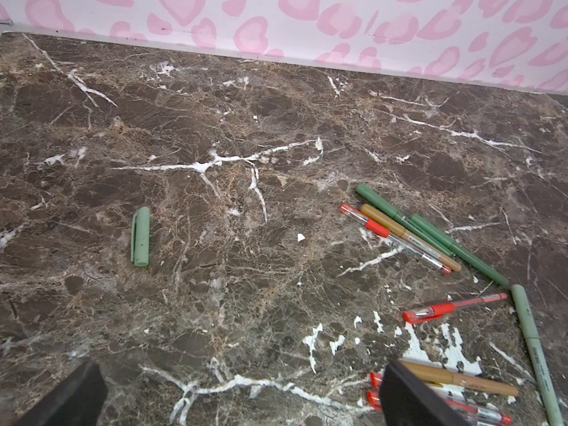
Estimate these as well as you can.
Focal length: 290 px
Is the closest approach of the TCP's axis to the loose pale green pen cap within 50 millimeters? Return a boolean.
false
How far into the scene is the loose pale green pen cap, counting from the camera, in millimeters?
293
